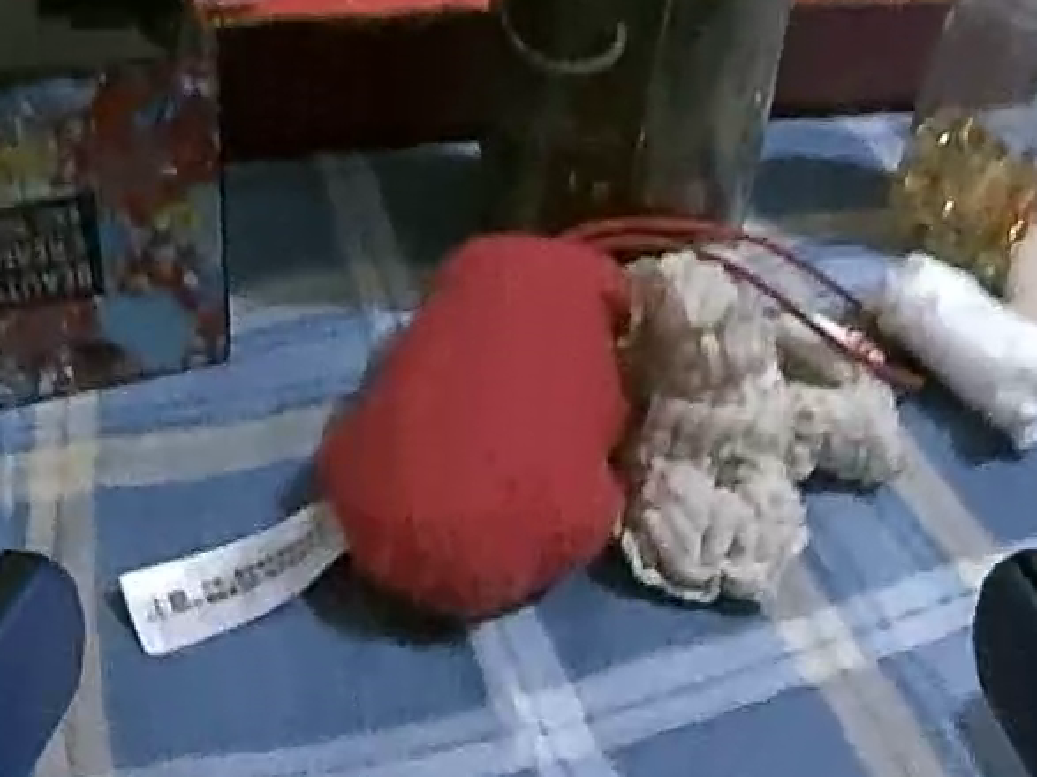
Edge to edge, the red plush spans 1.8in.
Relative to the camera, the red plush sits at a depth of 6.1in.
